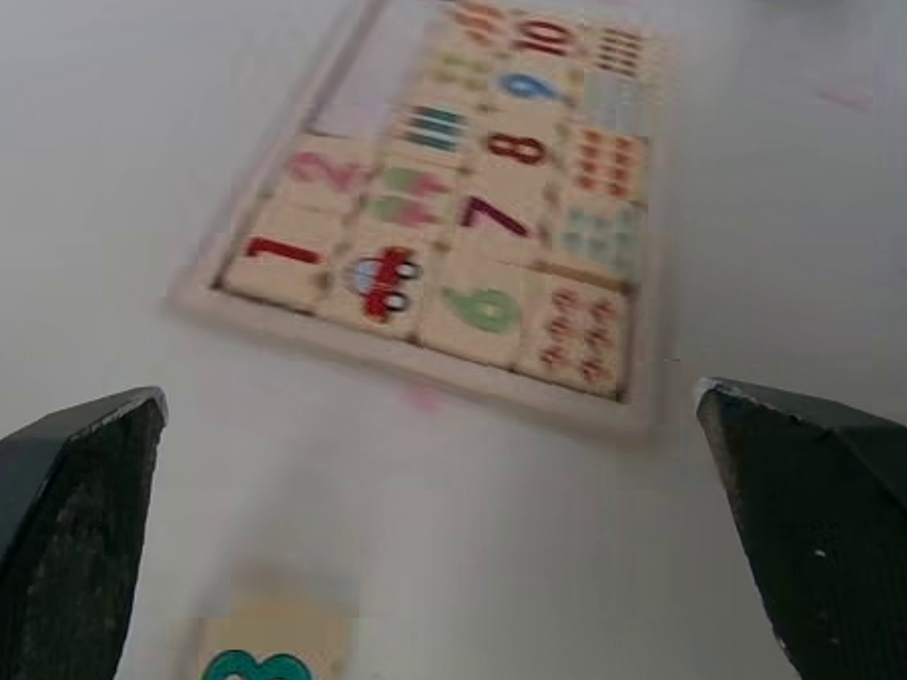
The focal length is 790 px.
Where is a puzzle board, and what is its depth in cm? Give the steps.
Pixel: (442, 219)
Edges: (277, 131), (659, 242)
Apparent span = √((659 - 277)² + (242 - 131)²) = 398 px
Actual span ≈ 12.6 cm
Depth = focal length × actual span / apparent span = 790 × 12.6 / 398 = 25.0 cm
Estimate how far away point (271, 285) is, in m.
0.213
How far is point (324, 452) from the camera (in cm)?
18.7
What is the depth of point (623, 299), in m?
0.222
